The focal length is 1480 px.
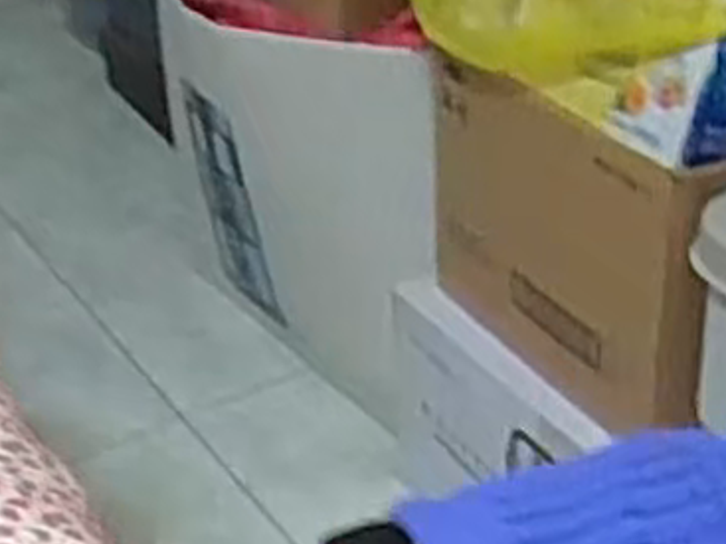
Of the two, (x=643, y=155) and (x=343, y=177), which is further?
(x=343, y=177)

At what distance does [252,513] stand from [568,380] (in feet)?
1.339

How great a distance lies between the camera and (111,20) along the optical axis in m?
2.253

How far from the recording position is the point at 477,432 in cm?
130.0

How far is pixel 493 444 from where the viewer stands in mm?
1283

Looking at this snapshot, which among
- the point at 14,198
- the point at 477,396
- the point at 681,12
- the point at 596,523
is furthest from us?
the point at 14,198

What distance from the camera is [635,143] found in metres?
1.031

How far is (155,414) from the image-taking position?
1.552 m

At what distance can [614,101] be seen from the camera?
105.5 centimetres

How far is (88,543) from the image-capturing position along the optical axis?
2.368 feet

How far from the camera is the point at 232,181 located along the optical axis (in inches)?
57.98

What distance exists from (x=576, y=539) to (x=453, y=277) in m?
0.881

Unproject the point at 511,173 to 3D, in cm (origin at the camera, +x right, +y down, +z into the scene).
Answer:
(11.7, -7.8, 117.8)

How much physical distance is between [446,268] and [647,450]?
869 millimetres

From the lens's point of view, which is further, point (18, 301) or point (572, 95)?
point (18, 301)

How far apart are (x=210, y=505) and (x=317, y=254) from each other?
27.0cm

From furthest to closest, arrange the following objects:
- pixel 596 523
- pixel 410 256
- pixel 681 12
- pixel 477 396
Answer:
1. pixel 410 256
2. pixel 477 396
3. pixel 681 12
4. pixel 596 523

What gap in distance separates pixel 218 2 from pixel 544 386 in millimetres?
484

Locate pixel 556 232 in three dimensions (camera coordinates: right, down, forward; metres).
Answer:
(0.148, -0.030, 1.142)

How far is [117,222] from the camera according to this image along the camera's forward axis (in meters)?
1.834

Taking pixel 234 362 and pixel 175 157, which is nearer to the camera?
pixel 234 362

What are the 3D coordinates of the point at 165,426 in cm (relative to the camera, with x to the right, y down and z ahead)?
(-20.8, 16.2, 154.1)

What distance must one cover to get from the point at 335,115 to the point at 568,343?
34.0cm
